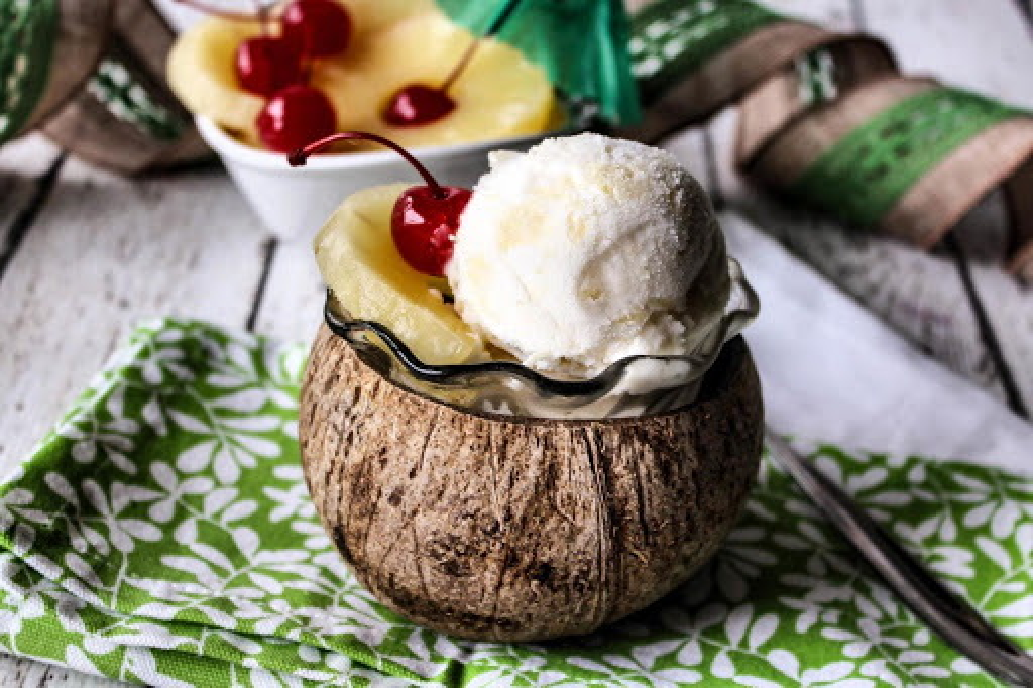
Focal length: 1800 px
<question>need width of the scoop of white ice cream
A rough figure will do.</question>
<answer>64 mm.</answer>
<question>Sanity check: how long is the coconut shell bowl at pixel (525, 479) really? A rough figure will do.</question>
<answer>107 mm.</answer>
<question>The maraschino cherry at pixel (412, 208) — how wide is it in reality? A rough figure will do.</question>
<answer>17 mm.</answer>
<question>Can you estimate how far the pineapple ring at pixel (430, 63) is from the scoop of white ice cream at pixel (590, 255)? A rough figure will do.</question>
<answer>220 mm.</answer>
